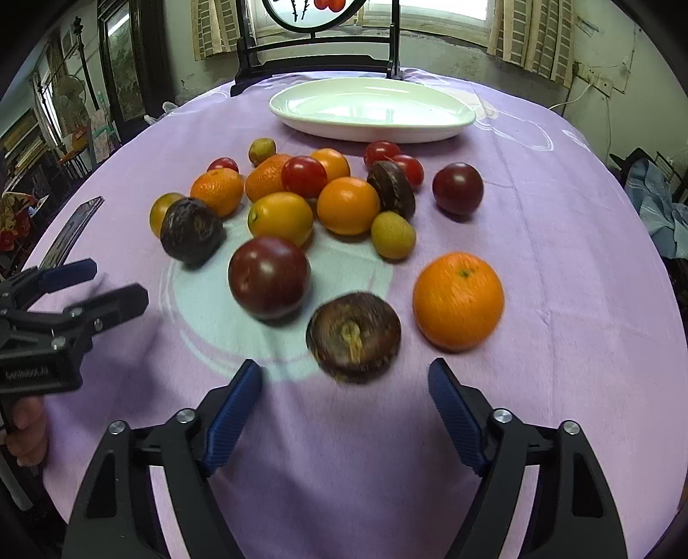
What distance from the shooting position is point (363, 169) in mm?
212

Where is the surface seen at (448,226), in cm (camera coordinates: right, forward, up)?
(7.2, 17.4, 4.7)

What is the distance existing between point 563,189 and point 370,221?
0.808 ft

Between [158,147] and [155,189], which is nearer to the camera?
[155,189]

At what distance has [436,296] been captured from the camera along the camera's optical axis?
0.108 m

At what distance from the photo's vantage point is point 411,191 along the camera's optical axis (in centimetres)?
14.7

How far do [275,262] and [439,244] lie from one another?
0.105m

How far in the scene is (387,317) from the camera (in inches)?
4.52

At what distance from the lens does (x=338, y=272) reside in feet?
0.503

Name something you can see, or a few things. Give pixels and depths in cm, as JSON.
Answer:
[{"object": "dark red plum", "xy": [269, 277], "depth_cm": 11.2}, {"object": "oval white dish", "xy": [369, 109], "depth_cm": 29.2}, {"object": "brown passion fruit", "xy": [353, 338], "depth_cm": 11.1}, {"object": "orange", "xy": [458, 299], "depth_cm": 10.3}]

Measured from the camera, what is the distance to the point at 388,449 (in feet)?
0.329

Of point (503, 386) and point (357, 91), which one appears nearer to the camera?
point (503, 386)

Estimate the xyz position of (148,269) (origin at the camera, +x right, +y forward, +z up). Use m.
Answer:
(-0.150, 0.161, 0.018)

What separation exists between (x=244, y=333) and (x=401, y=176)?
12.6 centimetres

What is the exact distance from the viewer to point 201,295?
0.145 metres

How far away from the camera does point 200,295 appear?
0.145 metres

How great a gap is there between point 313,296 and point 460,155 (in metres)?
0.220
